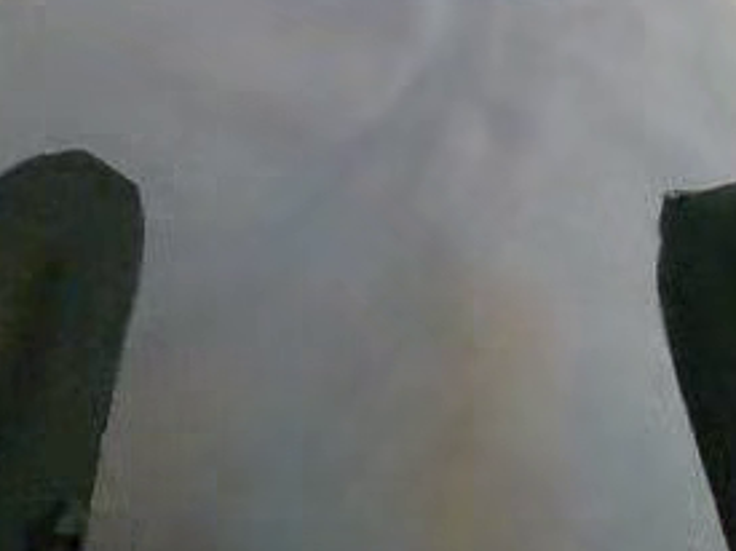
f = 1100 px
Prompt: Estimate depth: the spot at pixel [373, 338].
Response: about 16.2 cm

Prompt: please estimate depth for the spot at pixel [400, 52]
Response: about 19.1 cm

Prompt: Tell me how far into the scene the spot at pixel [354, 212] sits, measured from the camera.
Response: about 16.8 cm

